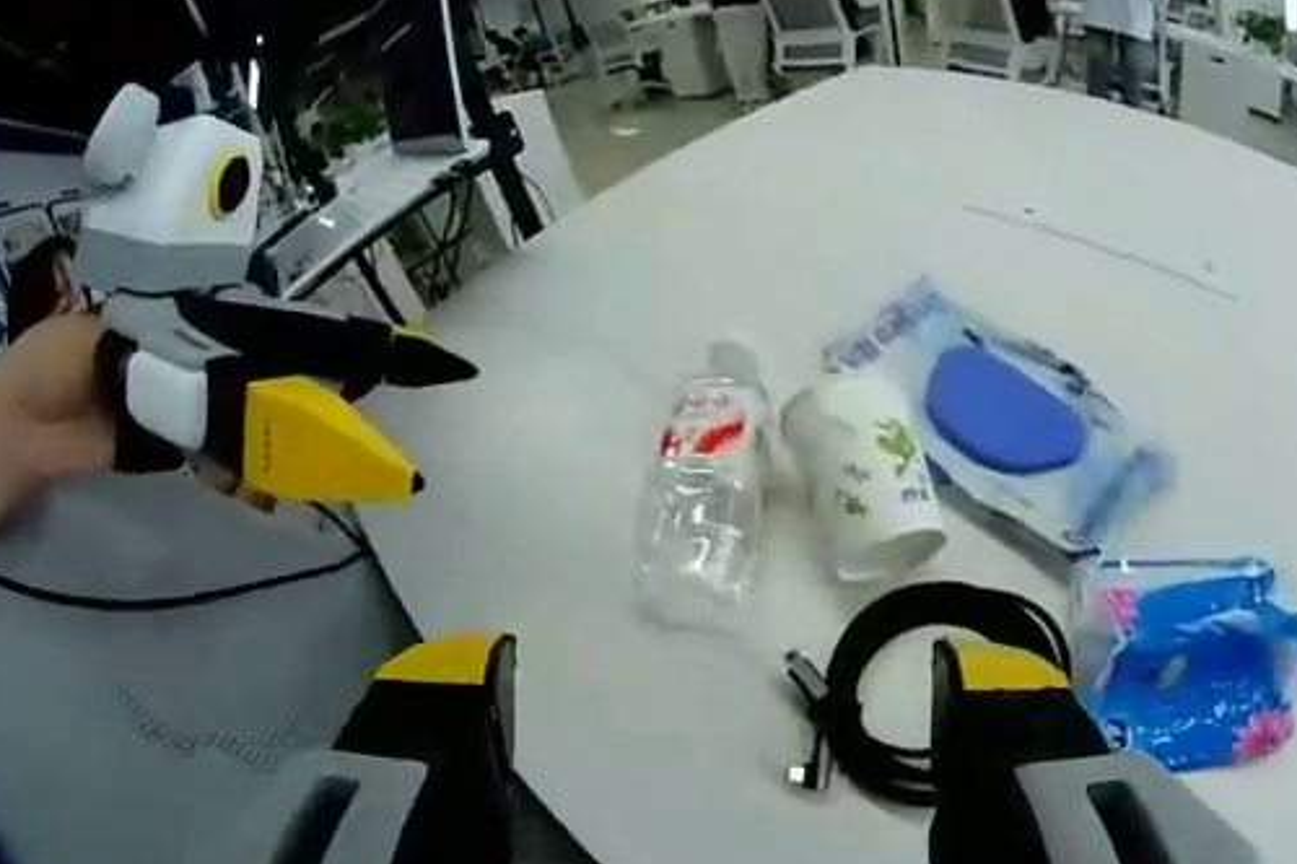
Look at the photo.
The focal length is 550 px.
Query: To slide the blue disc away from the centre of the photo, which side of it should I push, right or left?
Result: left
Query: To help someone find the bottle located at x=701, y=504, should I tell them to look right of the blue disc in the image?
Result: no
